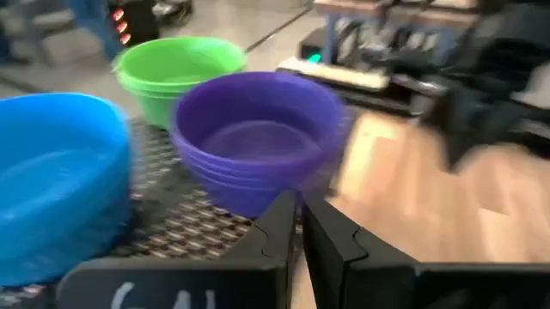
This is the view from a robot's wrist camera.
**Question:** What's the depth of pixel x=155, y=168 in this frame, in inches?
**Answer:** About 9.5 in.

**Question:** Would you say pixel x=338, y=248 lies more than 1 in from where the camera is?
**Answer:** Yes.

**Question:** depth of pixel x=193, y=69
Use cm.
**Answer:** About 32.8 cm.

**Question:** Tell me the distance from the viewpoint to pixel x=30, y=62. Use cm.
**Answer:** About 257.0 cm.

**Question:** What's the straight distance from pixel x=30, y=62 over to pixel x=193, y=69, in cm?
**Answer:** About 323.7 cm.

